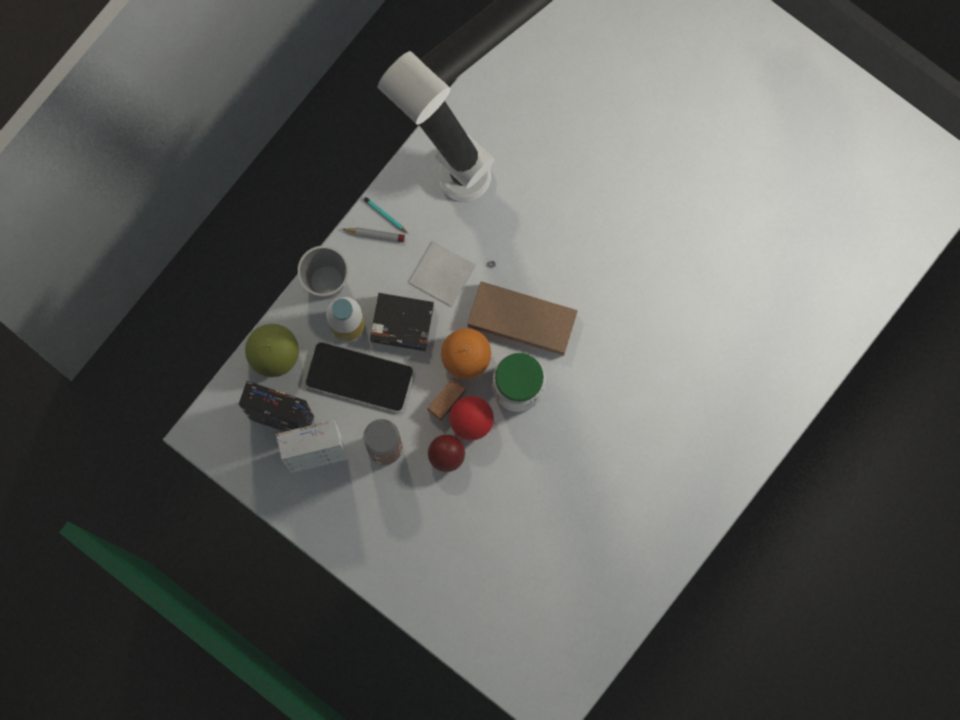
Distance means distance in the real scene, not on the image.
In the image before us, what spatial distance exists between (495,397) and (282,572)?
2.824 feet

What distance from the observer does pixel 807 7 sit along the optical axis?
3420 millimetres

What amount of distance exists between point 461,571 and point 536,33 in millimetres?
843

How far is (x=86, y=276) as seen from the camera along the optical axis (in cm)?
377.0

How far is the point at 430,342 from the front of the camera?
3411mm

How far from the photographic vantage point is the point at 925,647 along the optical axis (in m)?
4.066

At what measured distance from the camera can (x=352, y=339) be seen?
3.389 m

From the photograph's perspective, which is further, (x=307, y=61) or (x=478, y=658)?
(x=307, y=61)

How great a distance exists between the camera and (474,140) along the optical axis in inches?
131.57

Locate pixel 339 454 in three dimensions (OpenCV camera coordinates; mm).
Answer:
(-207, 139, 3303)

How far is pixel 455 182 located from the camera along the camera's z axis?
3410mm

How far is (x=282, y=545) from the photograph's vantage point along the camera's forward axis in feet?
13.429

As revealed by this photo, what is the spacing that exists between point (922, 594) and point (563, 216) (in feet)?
3.716

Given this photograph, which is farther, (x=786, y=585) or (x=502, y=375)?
(x=786, y=585)

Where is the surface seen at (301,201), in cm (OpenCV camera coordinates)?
(-33.4, -29.6, 419.7)

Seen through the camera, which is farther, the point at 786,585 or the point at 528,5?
the point at 786,585

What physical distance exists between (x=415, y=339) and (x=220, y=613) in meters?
0.927

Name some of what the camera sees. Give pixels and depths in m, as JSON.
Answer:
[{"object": "box", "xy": [522, 318], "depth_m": 3.389}, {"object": "can", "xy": [382, 441], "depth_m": 3.251}]
